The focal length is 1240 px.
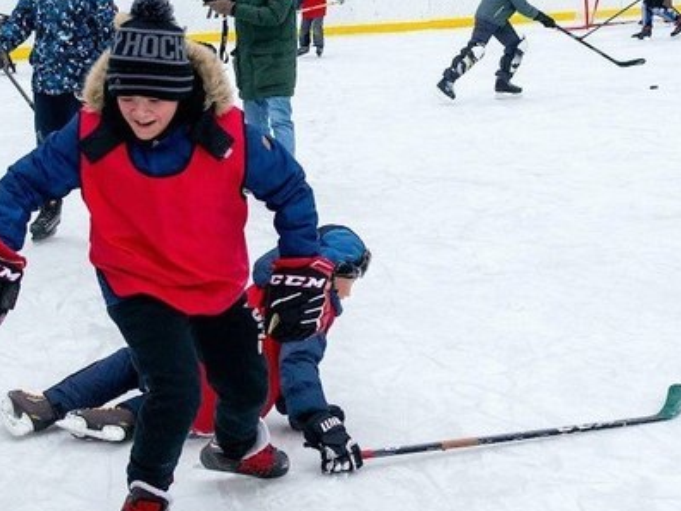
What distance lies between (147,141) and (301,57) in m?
11.4

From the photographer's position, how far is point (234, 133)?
2.40 meters

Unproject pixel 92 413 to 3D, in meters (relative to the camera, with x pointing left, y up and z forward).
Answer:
(0.64, -0.41, 3.27)

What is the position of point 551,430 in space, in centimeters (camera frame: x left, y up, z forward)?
(-53, -44, 312)

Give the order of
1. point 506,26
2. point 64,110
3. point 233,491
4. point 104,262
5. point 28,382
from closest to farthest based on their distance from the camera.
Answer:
point 104,262 < point 233,491 < point 28,382 < point 64,110 < point 506,26

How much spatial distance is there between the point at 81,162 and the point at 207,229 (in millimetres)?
266

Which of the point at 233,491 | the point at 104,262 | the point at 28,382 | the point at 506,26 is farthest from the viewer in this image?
the point at 506,26

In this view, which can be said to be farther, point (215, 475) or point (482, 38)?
point (482, 38)

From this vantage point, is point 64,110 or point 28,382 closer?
point 28,382

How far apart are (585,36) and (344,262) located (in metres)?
11.4

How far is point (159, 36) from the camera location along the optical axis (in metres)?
2.29

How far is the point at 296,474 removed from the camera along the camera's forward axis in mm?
3020

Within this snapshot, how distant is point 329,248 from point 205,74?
0.85 meters

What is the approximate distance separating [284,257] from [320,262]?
7cm

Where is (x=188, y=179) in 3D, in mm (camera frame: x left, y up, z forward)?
(285, 143, 2362)

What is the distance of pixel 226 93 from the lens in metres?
2.39

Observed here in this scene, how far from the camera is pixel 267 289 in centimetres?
251

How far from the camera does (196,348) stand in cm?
256

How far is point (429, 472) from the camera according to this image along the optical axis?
300 cm

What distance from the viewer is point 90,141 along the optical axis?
2.36 m

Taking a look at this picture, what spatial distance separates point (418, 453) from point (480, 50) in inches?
304

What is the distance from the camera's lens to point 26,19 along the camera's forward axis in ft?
16.7

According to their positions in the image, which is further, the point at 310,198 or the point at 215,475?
the point at 215,475
